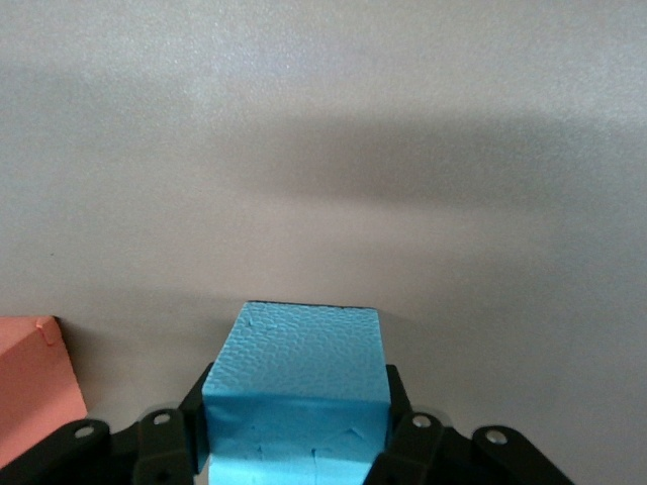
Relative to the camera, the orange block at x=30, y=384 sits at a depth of 0.167 meters.
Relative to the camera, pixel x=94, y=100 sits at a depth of 0.148 meters.
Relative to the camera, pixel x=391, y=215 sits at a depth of 0.159 meters.
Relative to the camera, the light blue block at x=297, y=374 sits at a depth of 0.133 meters.
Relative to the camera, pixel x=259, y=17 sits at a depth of 0.136 meters.
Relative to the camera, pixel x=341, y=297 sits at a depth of 0.173 meters.
